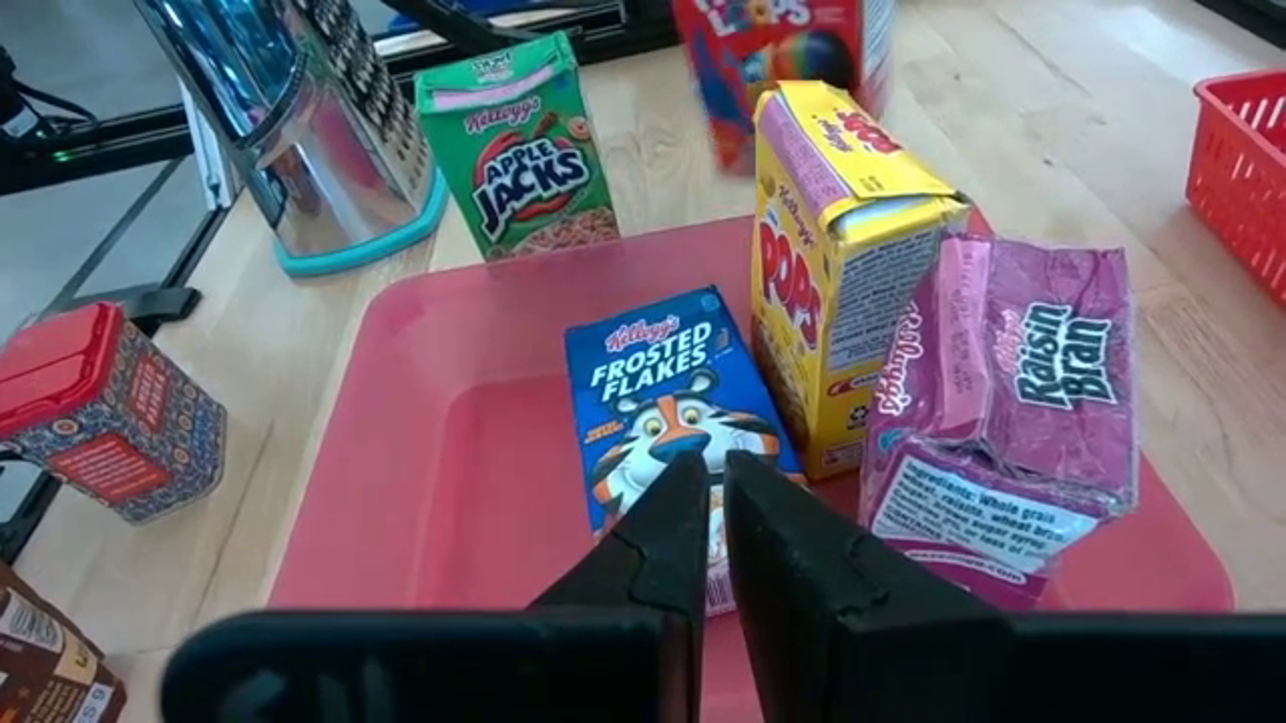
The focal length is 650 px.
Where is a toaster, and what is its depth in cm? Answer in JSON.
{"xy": [302, 121], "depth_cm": 36.8}
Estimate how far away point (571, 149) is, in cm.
30.8
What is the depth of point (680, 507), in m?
0.082
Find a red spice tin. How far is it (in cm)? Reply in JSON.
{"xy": [103, 412], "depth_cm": 26.6}
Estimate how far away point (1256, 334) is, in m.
0.266
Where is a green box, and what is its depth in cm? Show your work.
Location: (519, 141)
Edge pixels: (443, 173), (591, 133)
Size in the image = √((591 - 443)² + (173 - 133)²) = 153 px
Actual size ≈ 7.1 cm
Distance from the camera = focal length × actual size / size in the image = 650 × 7.1 / 153 = 30.2 cm
